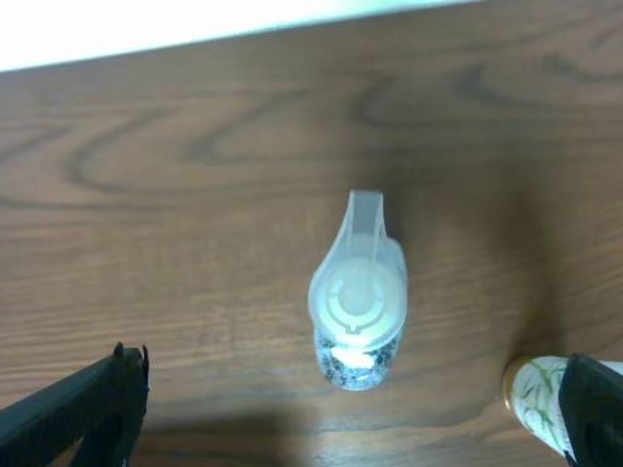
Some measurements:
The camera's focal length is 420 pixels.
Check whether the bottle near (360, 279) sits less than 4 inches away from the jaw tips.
Yes.
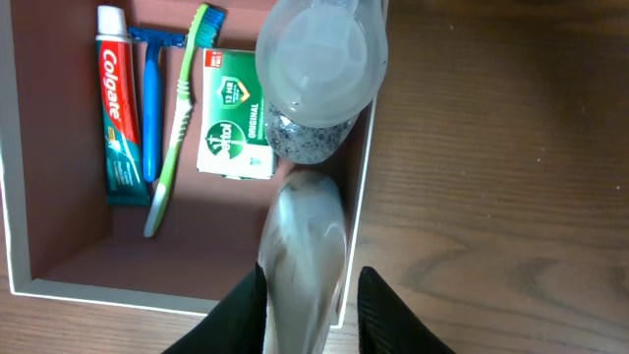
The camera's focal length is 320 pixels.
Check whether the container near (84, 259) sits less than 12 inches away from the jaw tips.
Yes.
